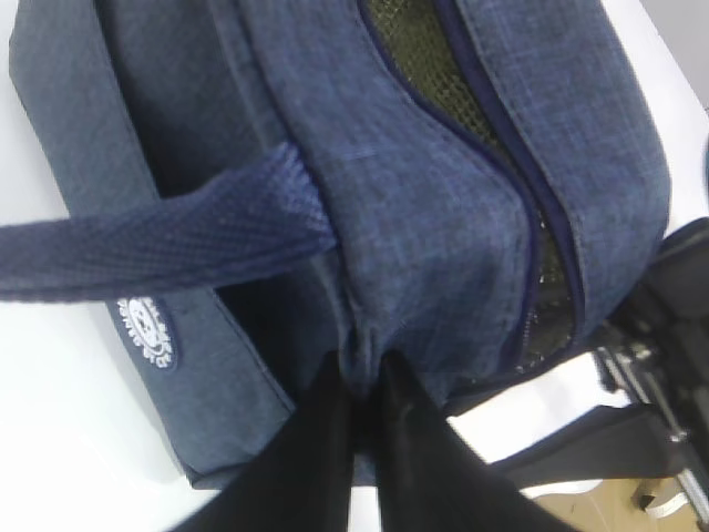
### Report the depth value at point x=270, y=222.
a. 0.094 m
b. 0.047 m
a. 0.094 m

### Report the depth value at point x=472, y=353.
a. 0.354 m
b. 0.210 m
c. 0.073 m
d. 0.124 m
d. 0.124 m

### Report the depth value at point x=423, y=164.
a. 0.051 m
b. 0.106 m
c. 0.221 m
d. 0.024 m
b. 0.106 m

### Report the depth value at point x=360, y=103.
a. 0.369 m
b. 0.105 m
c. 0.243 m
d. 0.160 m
b. 0.105 m

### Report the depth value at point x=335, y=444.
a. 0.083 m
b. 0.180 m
a. 0.083 m

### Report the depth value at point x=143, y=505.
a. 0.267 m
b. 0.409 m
a. 0.267 m

